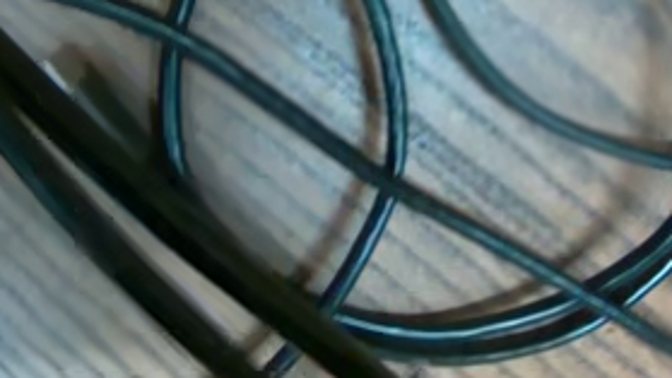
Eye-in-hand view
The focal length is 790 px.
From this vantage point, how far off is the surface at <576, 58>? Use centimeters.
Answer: 18.7
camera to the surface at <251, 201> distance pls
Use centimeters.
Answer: 17.7
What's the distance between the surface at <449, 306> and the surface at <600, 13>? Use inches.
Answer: 3.1
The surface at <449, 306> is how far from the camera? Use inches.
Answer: 7.7
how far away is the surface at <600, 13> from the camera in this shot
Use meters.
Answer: 0.185
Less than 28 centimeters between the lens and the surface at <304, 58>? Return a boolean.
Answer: true
